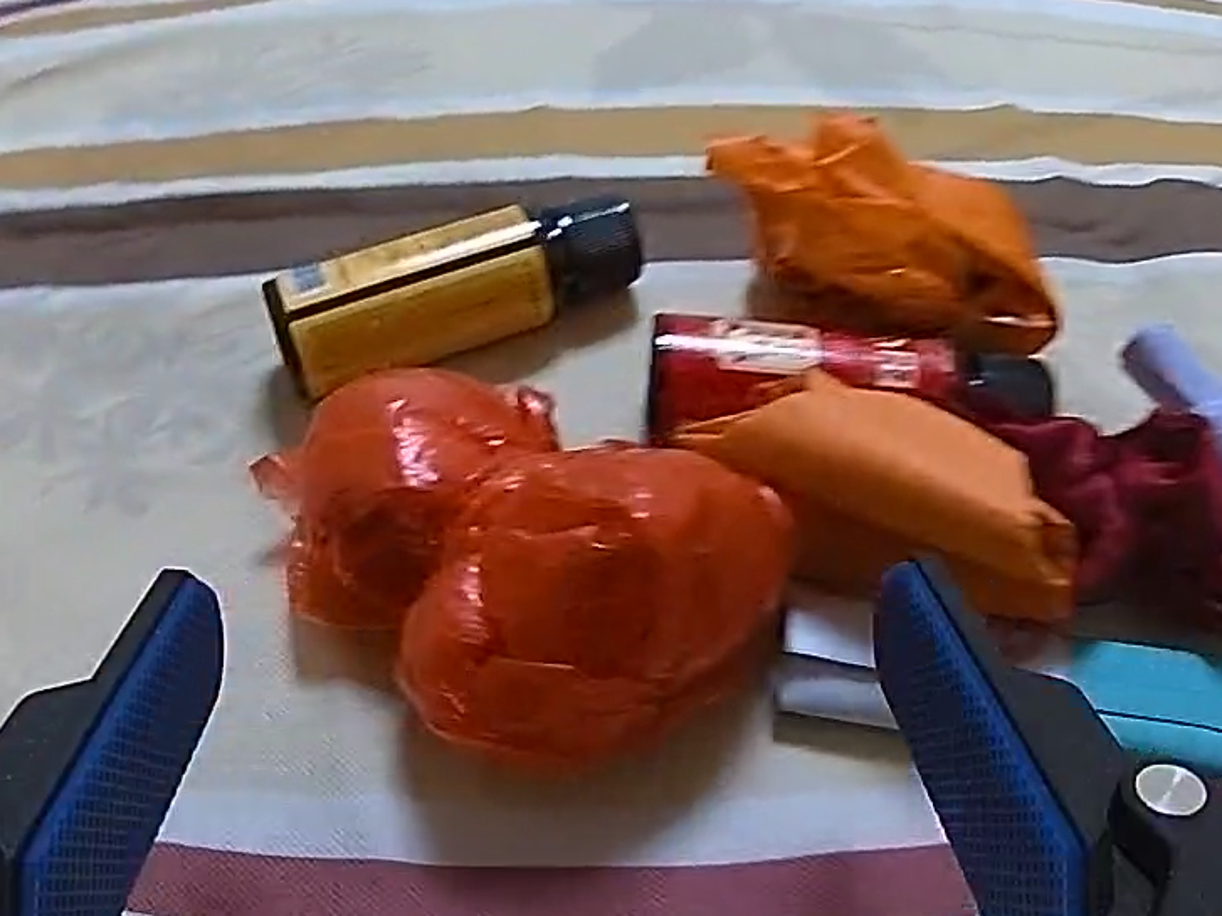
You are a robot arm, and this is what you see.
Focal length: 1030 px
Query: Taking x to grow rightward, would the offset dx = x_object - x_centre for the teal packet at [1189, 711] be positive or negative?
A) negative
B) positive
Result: B
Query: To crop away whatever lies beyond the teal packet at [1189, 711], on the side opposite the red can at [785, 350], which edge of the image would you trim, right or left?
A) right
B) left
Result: A
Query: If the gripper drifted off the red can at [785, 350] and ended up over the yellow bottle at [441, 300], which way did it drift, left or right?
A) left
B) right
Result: A
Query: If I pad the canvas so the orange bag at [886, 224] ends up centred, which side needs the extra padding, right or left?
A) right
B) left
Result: A
